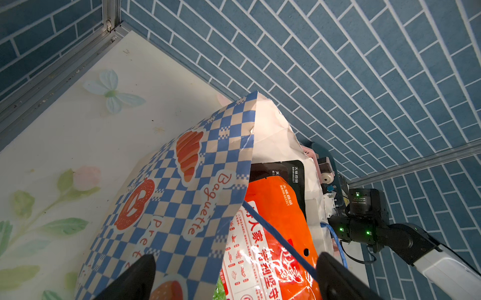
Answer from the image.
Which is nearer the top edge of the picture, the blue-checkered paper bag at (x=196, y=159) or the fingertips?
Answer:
the blue-checkered paper bag at (x=196, y=159)
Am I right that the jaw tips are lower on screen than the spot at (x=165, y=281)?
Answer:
no
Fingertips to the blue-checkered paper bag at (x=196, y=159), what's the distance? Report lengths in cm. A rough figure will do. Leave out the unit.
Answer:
11
